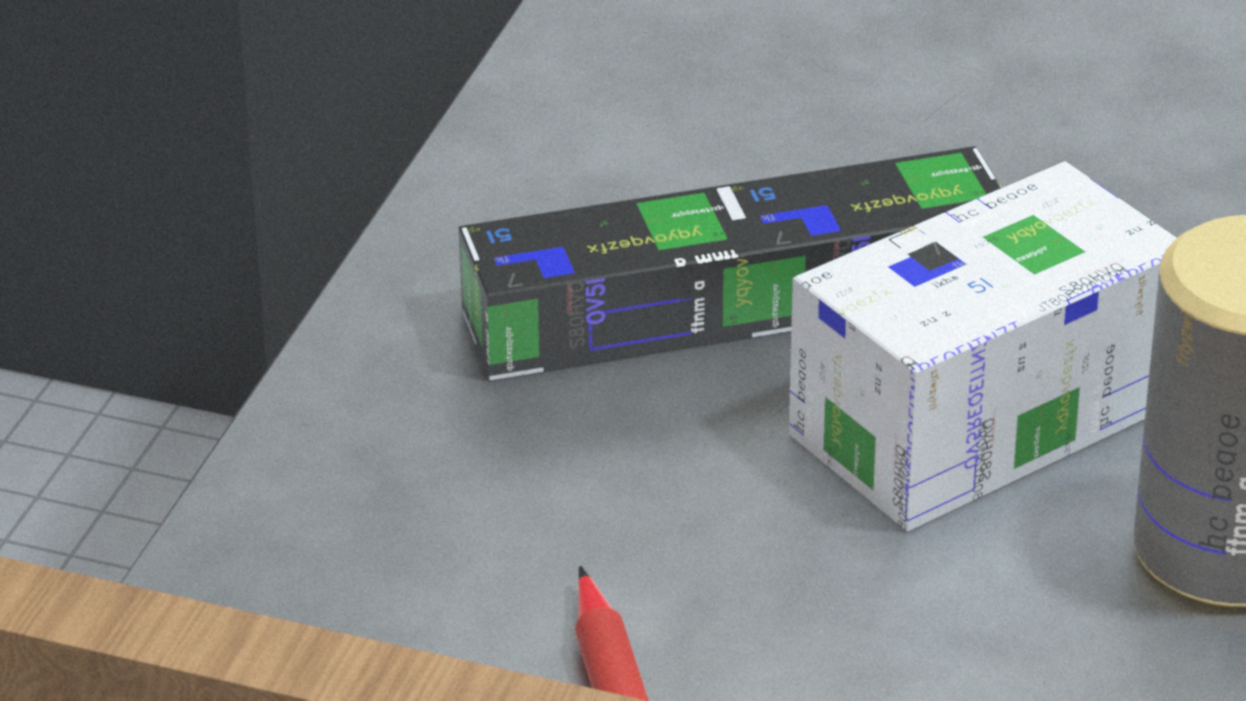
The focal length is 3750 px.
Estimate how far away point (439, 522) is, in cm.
131.4
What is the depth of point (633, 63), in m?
1.55
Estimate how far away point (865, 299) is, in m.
1.30
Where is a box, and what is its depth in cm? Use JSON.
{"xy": [686, 259], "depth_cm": 137.3}
